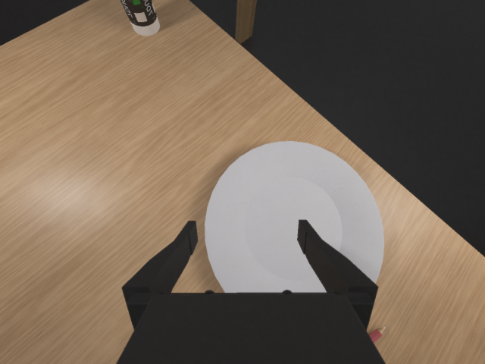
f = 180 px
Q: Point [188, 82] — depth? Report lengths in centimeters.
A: Somewhere near 29.0 centimeters.
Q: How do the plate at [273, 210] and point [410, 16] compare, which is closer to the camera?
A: That would be the plate at [273, 210].
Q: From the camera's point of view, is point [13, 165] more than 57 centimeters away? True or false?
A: false
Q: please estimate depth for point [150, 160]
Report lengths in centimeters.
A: Point [150, 160] sits about 25.5 centimeters away.
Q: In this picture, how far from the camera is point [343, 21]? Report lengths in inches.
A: Roughly 64.2 inches.
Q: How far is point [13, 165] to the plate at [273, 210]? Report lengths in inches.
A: About 13.8 inches, straight-line.
